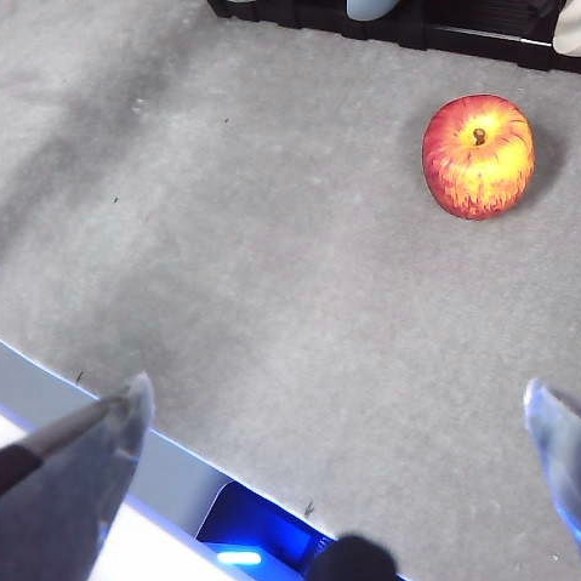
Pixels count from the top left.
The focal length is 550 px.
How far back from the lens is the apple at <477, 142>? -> 33.9 centimeters
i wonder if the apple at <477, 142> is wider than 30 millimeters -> Yes
